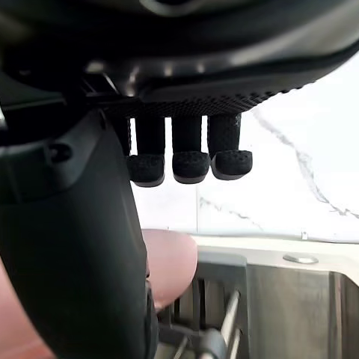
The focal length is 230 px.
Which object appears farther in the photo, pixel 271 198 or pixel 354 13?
pixel 271 198

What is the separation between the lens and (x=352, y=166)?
31.2 cm

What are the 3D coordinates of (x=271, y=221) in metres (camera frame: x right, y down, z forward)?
(0.134, 0.061, 0.337)

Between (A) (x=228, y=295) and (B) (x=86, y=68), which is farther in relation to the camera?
(A) (x=228, y=295)

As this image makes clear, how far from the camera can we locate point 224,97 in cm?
7.2

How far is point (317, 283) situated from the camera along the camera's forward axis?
17.4cm

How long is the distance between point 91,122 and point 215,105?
52 mm

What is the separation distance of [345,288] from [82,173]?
0.196m

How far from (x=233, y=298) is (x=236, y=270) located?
0.021 metres

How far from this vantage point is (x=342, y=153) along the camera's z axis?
1.042 feet

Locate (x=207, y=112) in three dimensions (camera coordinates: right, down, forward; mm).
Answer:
(13, -31, 105)

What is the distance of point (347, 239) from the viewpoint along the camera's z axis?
306 millimetres

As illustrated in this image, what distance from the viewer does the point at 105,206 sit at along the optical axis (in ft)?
0.170

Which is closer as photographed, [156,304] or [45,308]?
[45,308]

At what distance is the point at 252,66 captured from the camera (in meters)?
0.053

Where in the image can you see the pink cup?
(174,261)

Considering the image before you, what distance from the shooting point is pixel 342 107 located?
0.322 m

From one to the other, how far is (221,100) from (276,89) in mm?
20
